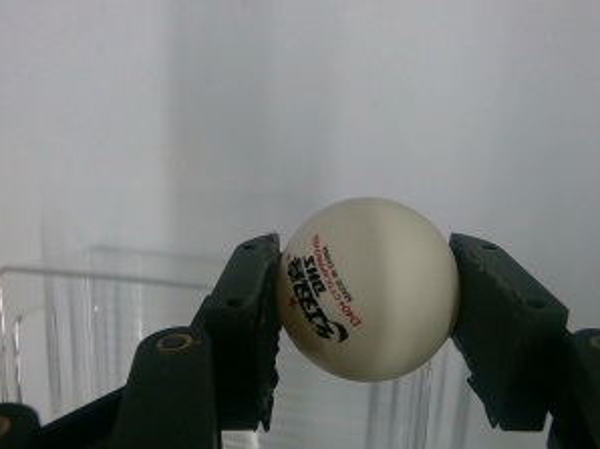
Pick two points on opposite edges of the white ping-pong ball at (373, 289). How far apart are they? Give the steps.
Real size: about 3.4 cm
Endpoints: (278, 289), (458, 289)
Size in pixels = 458 - 278 = 180 px
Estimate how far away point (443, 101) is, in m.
0.27
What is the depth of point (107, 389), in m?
0.36
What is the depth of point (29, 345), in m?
0.37
